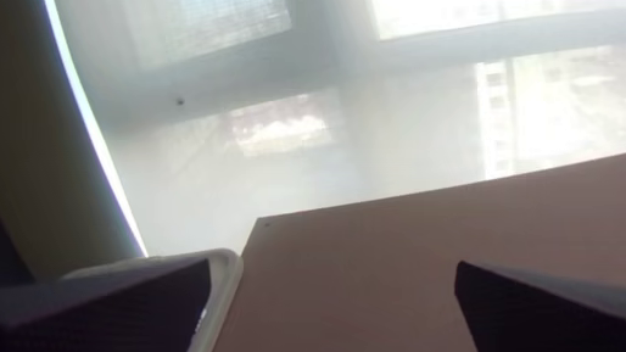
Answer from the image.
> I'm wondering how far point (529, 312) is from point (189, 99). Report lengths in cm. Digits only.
75.0
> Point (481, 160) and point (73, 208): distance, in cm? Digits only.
93.9
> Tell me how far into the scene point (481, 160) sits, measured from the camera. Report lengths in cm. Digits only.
71.1
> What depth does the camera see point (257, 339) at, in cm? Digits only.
42.5
